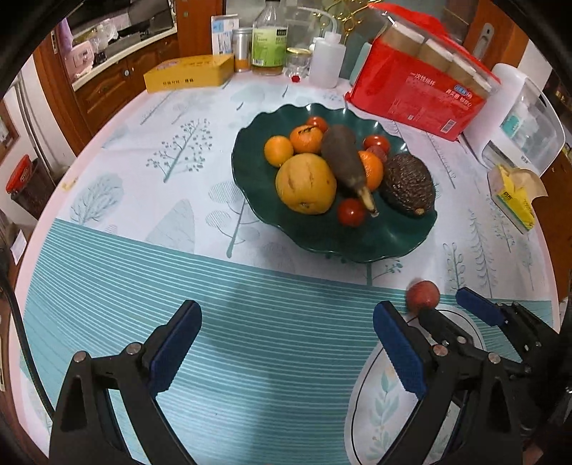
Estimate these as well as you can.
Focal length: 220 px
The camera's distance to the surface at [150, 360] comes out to 6.2 cm.
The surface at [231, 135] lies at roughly 25.7 cm from the camera.
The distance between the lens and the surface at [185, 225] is 19.2 cm.
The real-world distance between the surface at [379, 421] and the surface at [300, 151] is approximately 27.5 cm.
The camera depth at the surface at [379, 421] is 12.7 cm.
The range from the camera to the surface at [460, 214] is 24.5 cm.
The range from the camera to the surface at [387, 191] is 19.7 cm.
